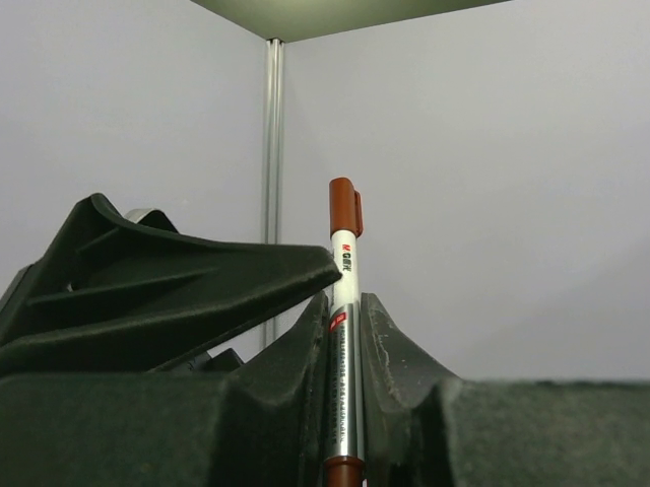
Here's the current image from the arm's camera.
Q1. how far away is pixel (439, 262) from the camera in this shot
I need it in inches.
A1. Somewhere near 30.3 inches.

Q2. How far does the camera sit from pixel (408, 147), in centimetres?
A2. Around 80.6 centimetres.

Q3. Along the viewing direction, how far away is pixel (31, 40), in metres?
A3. I'd estimate 0.630 metres.

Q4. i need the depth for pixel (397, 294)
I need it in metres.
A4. 0.811 metres.

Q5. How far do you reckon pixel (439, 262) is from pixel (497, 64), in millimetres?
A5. Roughly 350 millimetres.

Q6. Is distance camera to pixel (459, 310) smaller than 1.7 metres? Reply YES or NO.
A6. YES

